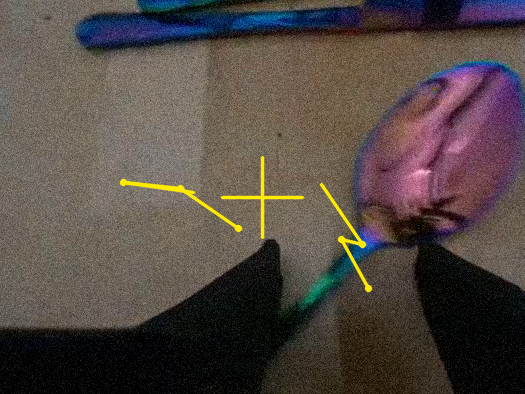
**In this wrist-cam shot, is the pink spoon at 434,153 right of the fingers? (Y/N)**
Y

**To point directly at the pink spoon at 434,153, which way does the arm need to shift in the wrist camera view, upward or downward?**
up

